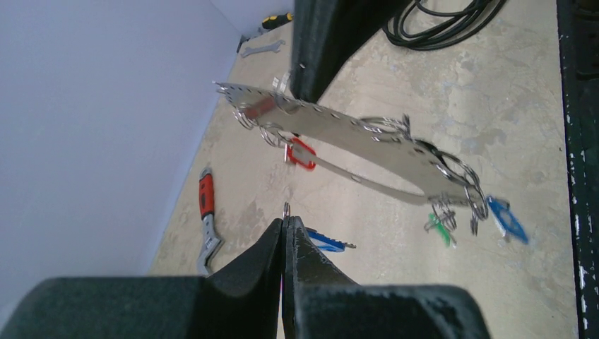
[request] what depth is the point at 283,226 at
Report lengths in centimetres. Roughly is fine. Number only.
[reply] 14
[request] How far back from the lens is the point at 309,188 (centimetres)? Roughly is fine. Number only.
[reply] 48
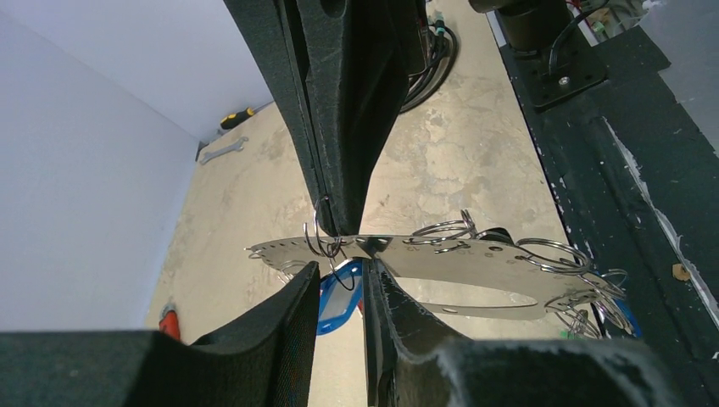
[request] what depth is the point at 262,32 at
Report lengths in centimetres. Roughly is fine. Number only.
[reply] 12
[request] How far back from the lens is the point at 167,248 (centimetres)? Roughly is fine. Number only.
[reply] 78
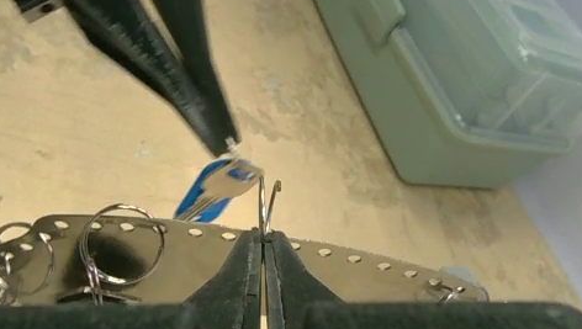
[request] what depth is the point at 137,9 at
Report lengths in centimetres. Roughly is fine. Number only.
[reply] 17
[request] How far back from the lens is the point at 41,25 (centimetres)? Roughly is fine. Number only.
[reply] 53
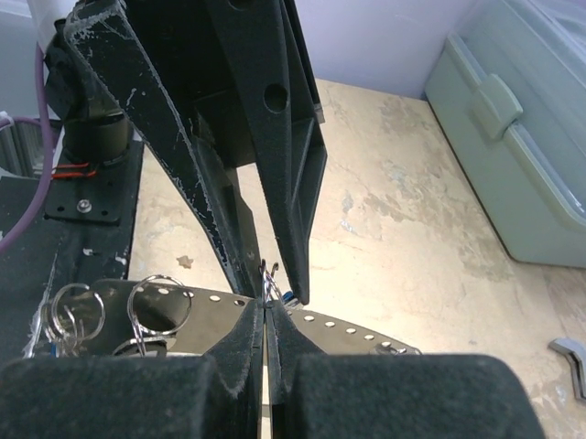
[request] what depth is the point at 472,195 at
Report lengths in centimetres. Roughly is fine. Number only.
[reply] 63
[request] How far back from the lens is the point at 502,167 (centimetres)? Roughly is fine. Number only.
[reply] 57
